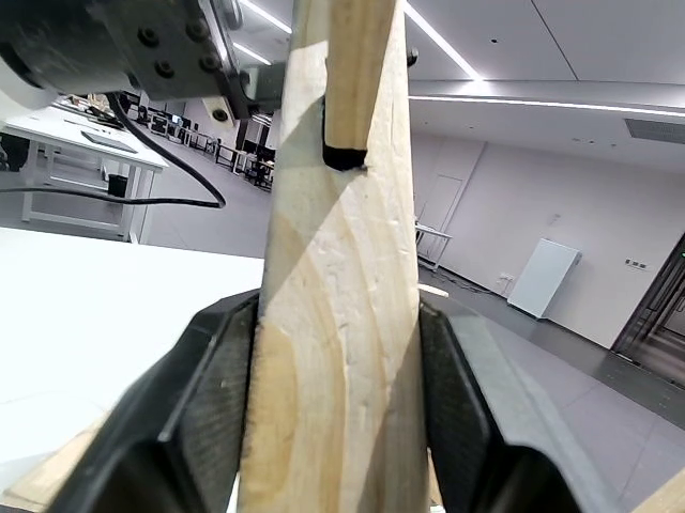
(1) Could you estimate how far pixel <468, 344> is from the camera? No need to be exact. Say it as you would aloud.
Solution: seven centimetres
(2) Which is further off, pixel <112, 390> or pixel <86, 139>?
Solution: pixel <86, 139>
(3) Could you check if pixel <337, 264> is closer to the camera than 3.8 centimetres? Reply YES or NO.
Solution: NO
